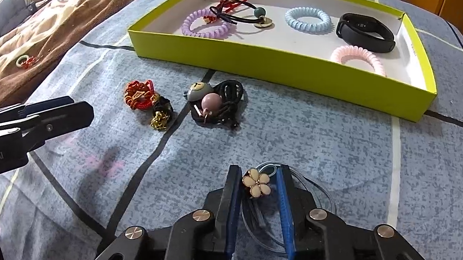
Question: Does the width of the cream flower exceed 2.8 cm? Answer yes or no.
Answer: No

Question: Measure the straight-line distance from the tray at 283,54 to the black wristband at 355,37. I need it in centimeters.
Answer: 9.6

